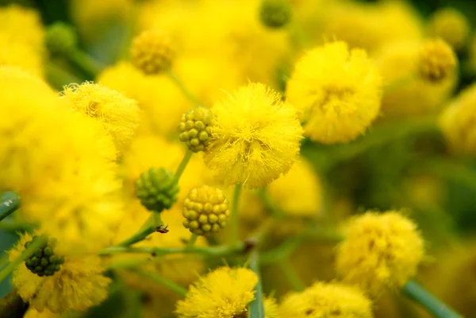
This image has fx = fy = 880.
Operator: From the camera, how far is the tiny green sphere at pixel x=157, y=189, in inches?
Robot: 3.9 inches
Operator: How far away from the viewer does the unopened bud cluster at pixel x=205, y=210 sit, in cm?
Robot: 10.2 centimeters
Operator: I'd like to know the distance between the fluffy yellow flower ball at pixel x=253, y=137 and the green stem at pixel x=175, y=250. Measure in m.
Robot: 0.017 meters
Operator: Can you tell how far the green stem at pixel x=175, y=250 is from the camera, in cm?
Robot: 10.6 centimeters
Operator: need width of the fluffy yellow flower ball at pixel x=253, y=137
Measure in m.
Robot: 0.012 meters
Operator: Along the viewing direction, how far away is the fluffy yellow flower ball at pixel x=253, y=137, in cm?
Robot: 10.2 centimeters
